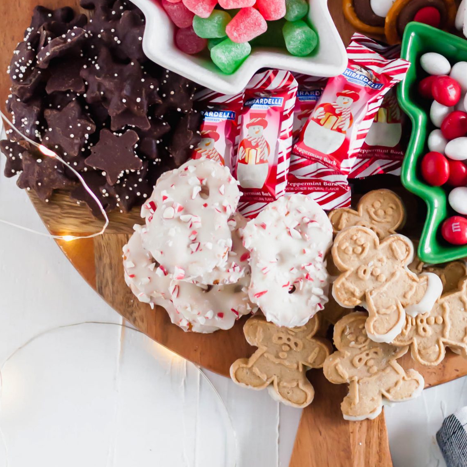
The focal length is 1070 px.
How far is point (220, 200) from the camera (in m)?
0.440
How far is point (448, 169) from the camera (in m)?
0.451
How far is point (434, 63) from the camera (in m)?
0.456
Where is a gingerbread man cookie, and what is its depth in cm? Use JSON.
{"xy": [381, 280], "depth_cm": 44.2}
